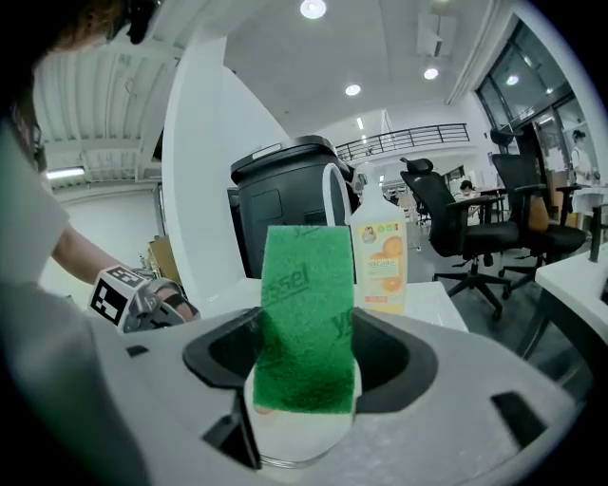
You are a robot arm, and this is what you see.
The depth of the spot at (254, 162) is 21.4 inches.
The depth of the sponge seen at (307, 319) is 3.6 inches.
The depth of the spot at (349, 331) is 3.4 inches.
